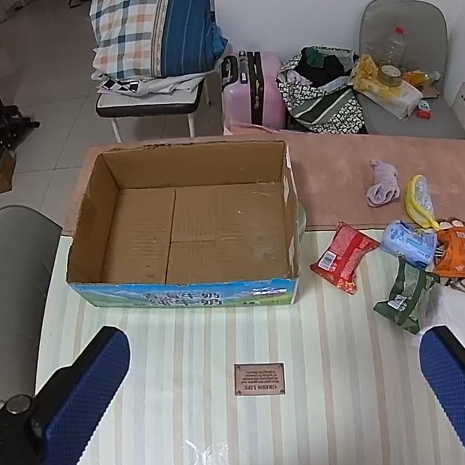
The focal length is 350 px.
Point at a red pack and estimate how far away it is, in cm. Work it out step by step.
Pixel: (343, 256)
Endpoints: (330, 283), (360, 231)
Apparent size = √((360 - 330)² + (283 - 231)²) = 60 px
Real size ≈ 10.5 cm
Depth = focal length × real size / apparent size = 350 × 10.5 / 60 = 61.2 cm
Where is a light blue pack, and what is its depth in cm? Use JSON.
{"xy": [408, 241], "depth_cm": 59.0}
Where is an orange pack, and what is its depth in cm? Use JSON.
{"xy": [454, 250], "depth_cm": 58.0}
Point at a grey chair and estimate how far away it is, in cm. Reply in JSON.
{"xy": [2, 294], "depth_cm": 47.7}
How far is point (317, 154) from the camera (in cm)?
72.8
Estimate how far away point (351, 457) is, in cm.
44.2
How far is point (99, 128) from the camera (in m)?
1.777
